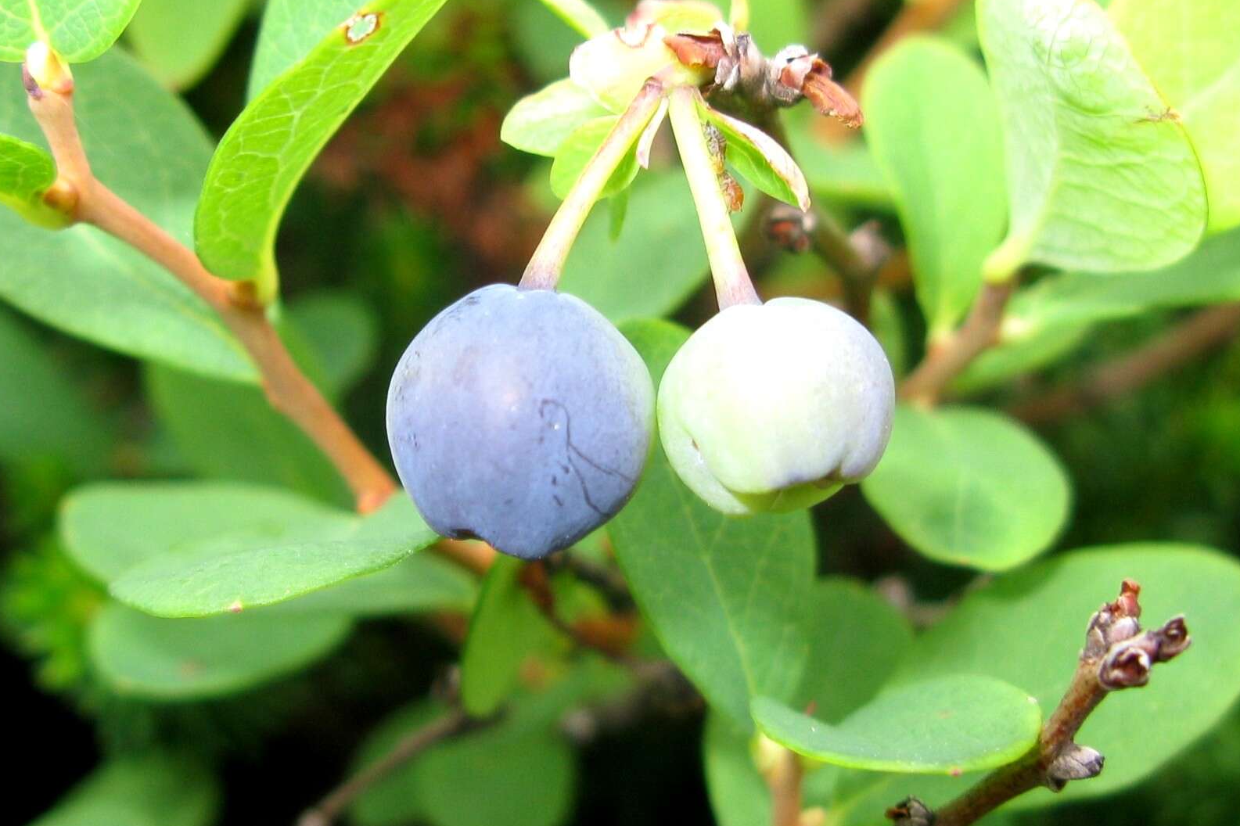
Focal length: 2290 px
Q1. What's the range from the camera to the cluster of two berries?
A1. ~7.3 centimetres

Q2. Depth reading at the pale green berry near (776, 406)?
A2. ~7.1 centimetres

